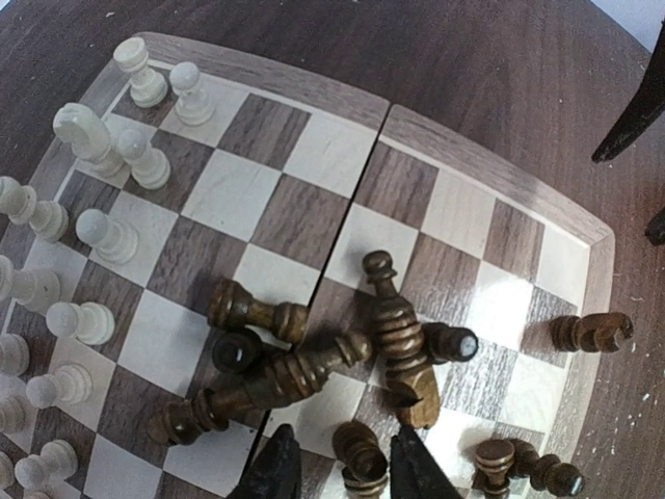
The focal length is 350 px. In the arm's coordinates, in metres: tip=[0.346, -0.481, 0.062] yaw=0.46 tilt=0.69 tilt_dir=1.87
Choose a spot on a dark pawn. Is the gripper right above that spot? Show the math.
Dark pawn: at (449, 343)
Where the gripper would land: (338, 427)
Offset right in the image ≈ 0.031 m
Offset up in the image ≈ 0.029 m
Image right, in the arm's axes = (cos(yaw), sin(yaw)) = (cos(0.46), sin(0.46)) = (0.896, 0.444)
Image up, in the arm's axes = (-sin(yaw), cos(yaw)) = (-0.444, 0.896)
Move = offset right · image right + offset up · image up = 0.031 · (0.896, 0.444) + 0.029 · (-0.444, 0.896) = (0.015, 0.040) m
Target = tip + move = (0.346, -0.481) + (0.015, 0.040) = (0.361, -0.441) m
Length of the move = √(0.015² + 0.040²) = 0.043 m
Lined up (within 0.02 m)? 0.043 ≥ 0.02, so no
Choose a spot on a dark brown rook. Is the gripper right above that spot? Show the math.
Dark brown rook: at (234, 309)
Where the gripper would land: (338, 427)
Offset right in the image ≈ -0.034 m
Offset up in the image ≈ 0.039 m
Image right, in the arm's axes = (cos(yaw), sin(yaw)) = (cos(0.46), sin(0.46)) = (0.896, 0.444)
Image up, in the arm's axes = (-sin(yaw), cos(yaw)) = (-0.444, 0.896)
Move = offset right · image right + offset up · image up = -0.034 · (0.896, 0.444) + 0.039 · (-0.444, 0.896) = (-0.048, 0.020) m
Target = tip + move = (0.346, -0.481) + (-0.048, 0.020) = (0.298, -0.461) m
Length of the move = √((-0.048)² + 0.020²) = 0.052 m
Lined up (within 0.02 m)? 0.052 ≥ 0.02, so no
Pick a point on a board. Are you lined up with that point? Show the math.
Board: at (289, 186)
Where the gripper would land: (338, 427)
Offset right in the image ≈ -0.020 m
Offset up in the image ≈ 0.088 m
Image right, in the arm's axes = (cos(yaw), sin(yaw)) = (cos(0.46), sin(0.46)) = (0.896, 0.444)
Image up, in the arm's axes = (-sin(yaw), cos(yaw)) = (-0.444, 0.896)
Move = offset right · image right + offset up · image up = -0.020 · (0.896, 0.444) + 0.088 · (-0.444, 0.896) = (-0.057, 0.070) m
Target = tip + move = (0.346, -0.481) + (-0.057, 0.070) = (0.289, -0.411) m
Length of the move = √((-0.057)² + 0.070²) = 0.090 m
Lined up (within 0.02 m)? 0.090 ≥ 0.02, so no
